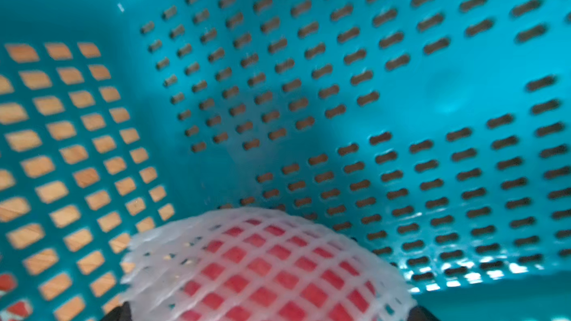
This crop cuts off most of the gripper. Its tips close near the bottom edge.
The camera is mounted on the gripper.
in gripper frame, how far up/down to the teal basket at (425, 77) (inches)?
up: 2.6 in

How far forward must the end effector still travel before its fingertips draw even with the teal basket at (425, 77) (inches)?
roughly 2.2 in

